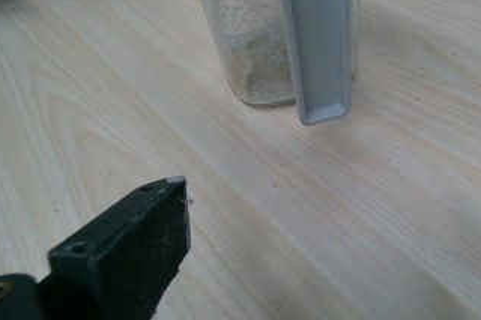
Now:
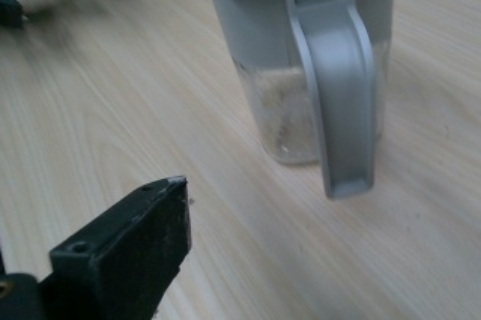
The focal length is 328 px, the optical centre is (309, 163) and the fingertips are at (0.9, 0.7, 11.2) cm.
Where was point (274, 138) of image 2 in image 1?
[243, 82]
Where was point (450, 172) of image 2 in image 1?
[427, 106]
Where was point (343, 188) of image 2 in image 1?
[319, 114]
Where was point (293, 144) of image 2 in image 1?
[264, 89]
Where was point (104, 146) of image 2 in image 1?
[53, 99]
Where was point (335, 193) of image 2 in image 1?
[311, 119]
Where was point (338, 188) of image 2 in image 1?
[314, 114]
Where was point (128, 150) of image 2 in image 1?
[82, 103]
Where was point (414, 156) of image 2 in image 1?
[389, 95]
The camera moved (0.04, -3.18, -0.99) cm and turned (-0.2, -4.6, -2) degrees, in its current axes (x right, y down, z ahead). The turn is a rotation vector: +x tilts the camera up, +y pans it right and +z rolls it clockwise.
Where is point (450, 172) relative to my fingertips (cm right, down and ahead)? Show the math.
Match in image 1: (427, 106)
Lens distortion: small
Corrected for the turn = (427, 106) rotated by (0.2, 4.6, 2) degrees = (460, 108)
Parallax in y = 108 - 172 = -64 px
Pixels from centre = 108 - 163 = -55 px
Depth = (focal length * move down - pixels from centre * move ahead) / parallax = (328 * (-3.18) - (-55) * (-0.99)) / (-64) = (-1043.04 - 54.45) / (-64) = -1097.49 / (-64) = 17.1 cm
Right of the camera = (x - centre x) * depth / focal length = (450 - 309) * 17.1 / 328 = 7.4 cm
Down from the camera = (y - centre y) * depth / focal length = (172 - 163) * 17.1 / 328 = 0.5 cm
From the fingertips = (right, down, depth) - fingertips = (7.4, 0.5, 17.1) - (0.9, 0.7, 11.2) = (6.5, -0.2, 5.9) cm
If I closed now, would that point be between the fingertips? no
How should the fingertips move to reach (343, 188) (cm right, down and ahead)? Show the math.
Match in image 1: (319, 114)
Lens distortion: small
Corrected for the turn = (319, 114) rotated by (0.2, 4.6, 2) degrees = (347, 113)
Parallax in y = 113 - 188 = -75 px
Pixels from centre = 113 - 163 = -50 px
Depth = (focal length * move down - pixels from centre * move ahead) / parallax = (328 * (-3.18) - (-50) * (-0.99)) / (-75) = (-1043.04 - 49.5) / (-75) = -1092.54 / (-75) = 14.6 cm
Right of the camera = (x - centre x) * depth / focal length = (343 - 309) * 14.6 / 328 = 1.5 cm
Down from the camera = (y - centre y) * depth / focal length = (188 - 163) * 14.6 / 328 = 1.1 cm
From the fingertips = (right, down, depth) - fingertips = (1.5, 1.1, 14.6) - (0.9, 0.7, 11.2) = (0.6, 0.4, 3.4) cm
If I closed now, would that point be between the fingertips? no
